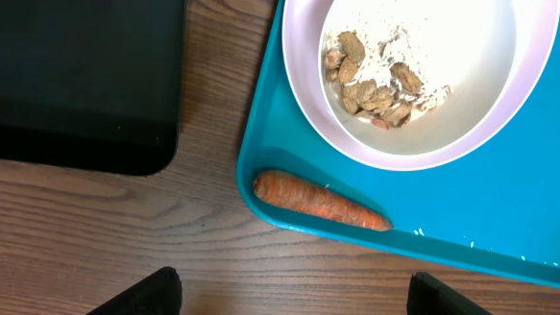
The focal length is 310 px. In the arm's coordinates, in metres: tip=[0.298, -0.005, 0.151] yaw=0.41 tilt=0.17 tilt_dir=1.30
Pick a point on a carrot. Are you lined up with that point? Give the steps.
Carrot: pixel (285, 191)
Going straight down, the gripper lands at: (273, 151)
Gap right in the image: about 0.007 m
Gap up in the image: about -0.023 m
Image right, in the arm's axes = (cos(yaw), sin(yaw)) = (cos(0.41), sin(0.41)) = (0.917, 0.399)
Image up, in the arm's axes = (-sin(yaw), cos(yaw)) = (-0.399, 0.917)
Move = gap right * image right + gap up * image up = 0.007 * (0.917, 0.399) + (-0.023) * (-0.399, 0.917) = (0.016, -0.018) m
Goal = tip + move = (0.298, -0.005) + (0.016, -0.018) = (0.314, -0.023) m
Distance to move = sqrt(0.016^2 + (-0.018)^2) = 0.024 m
Lined up (within 0.02 m)? 0.024 >= 0.02, so no
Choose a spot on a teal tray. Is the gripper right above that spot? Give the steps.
Teal tray: pixel (502, 207)
Going straight down, the gripper lands at: (273, 151)
Gap right in the image: about 0.209 m
Gap up in the image: about -0.055 m
Image right, in the arm's axes = (cos(yaw), sin(yaw)) = (cos(0.41), sin(0.41)) = (0.917, 0.399)
Image up, in the arm's axes = (-sin(yaw), cos(yaw)) = (-0.399, 0.917)
Move = gap right * image right + gap up * image up = 0.209 * (0.917, 0.399) + (-0.055) * (-0.399, 0.917) = (0.214, 0.033) m
Goal = tip + move = (0.298, -0.005) + (0.214, 0.033) = (0.512, 0.028) m
Distance to move = sqrt(0.214^2 + 0.033^2) = 0.217 m
Lined up (within 0.02 m)? 0.217 >= 0.02, so no
